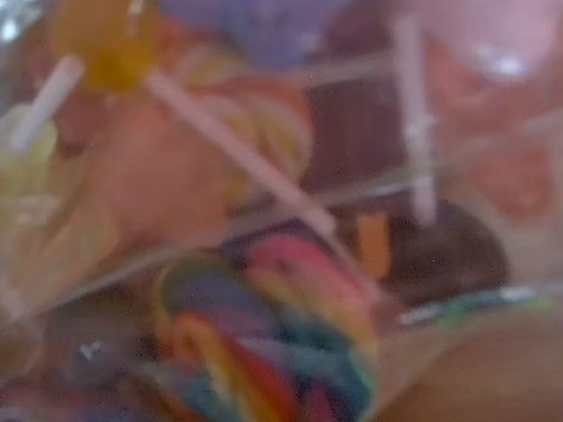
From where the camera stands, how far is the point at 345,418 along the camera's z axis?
82mm

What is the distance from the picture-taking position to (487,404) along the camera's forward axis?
0.10 metres

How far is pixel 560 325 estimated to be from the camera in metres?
0.10

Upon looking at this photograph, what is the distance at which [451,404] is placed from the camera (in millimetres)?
106
